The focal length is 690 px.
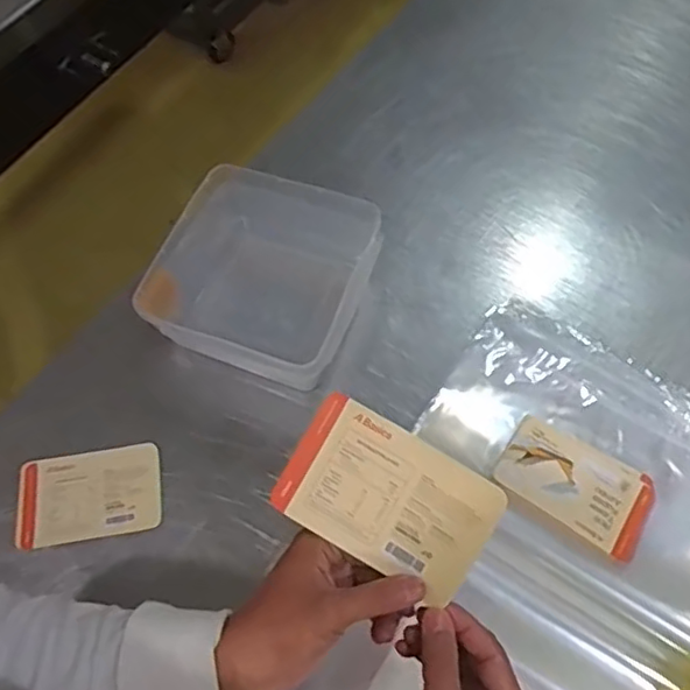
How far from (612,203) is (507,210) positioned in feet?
0.42

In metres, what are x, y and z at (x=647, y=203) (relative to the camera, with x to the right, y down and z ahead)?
(0.362, -0.170, 0.821)

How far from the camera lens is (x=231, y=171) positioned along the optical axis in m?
0.73

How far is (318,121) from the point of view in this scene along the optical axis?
2.975 ft

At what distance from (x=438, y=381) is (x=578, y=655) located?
0.27 meters

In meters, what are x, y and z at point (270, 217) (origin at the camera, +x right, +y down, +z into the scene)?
(-0.078, -0.135, 0.727)

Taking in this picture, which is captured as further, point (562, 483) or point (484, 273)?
point (484, 273)

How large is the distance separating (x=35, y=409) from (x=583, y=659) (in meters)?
0.57

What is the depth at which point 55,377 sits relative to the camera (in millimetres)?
723

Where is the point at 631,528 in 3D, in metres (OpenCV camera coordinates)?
(0.251, 0.161, 0.602)

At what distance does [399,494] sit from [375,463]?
2.4 centimetres

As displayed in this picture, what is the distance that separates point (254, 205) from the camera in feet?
2.40

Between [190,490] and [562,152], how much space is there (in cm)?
61.0

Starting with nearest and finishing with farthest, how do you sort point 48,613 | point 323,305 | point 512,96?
1. point 48,613
2. point 323,305
3. point 512,96

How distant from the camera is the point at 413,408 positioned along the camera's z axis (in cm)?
69.0

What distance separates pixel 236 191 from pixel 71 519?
0.36m

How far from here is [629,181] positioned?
0.84 metres

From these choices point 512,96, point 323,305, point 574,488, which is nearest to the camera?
point 574,488

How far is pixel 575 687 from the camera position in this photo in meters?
0.55

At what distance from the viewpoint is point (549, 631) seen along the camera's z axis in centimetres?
56.9

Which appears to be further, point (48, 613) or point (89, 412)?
point (89, 412)

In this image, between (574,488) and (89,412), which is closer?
(574,488)

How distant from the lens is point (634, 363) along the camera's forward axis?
716 millimetres
